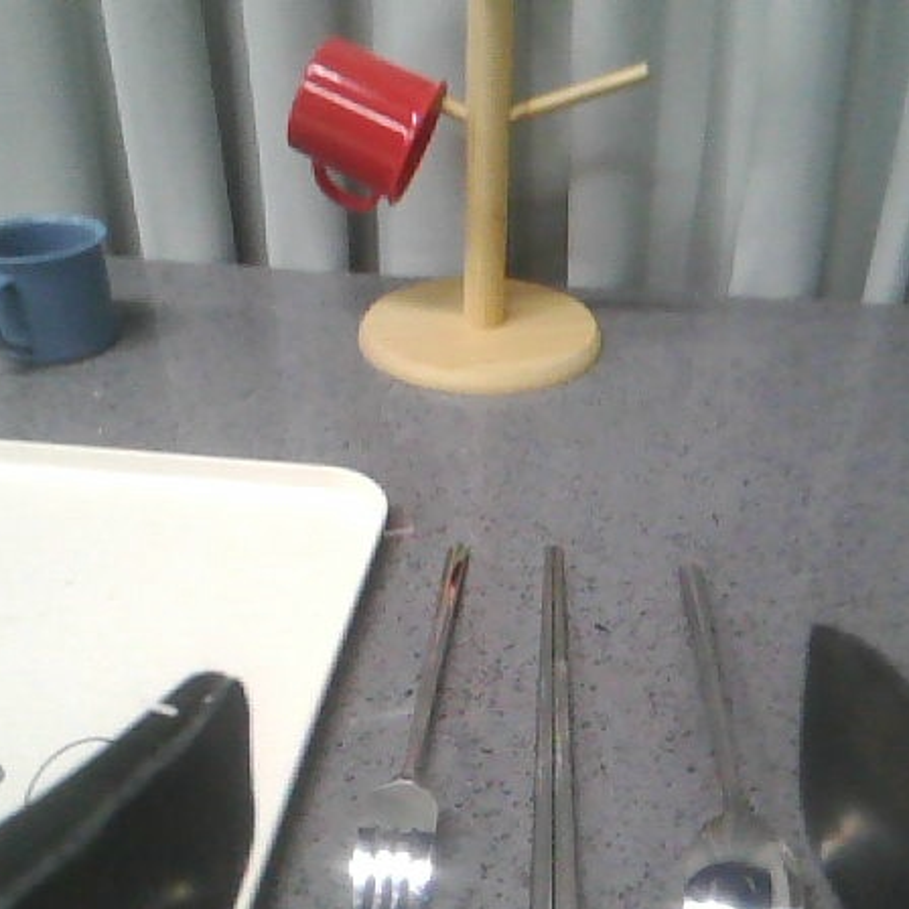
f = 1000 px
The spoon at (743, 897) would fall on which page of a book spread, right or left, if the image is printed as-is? right
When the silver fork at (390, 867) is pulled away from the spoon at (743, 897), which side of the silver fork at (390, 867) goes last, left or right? right
